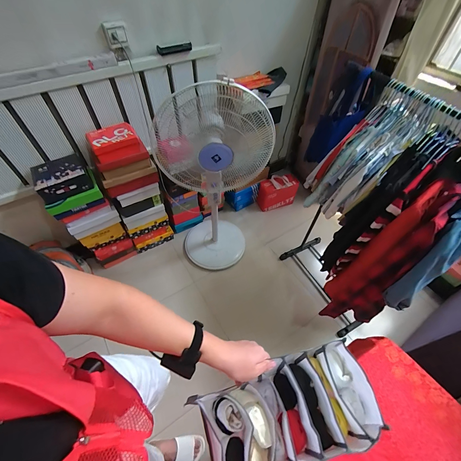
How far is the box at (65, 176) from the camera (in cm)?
119.2
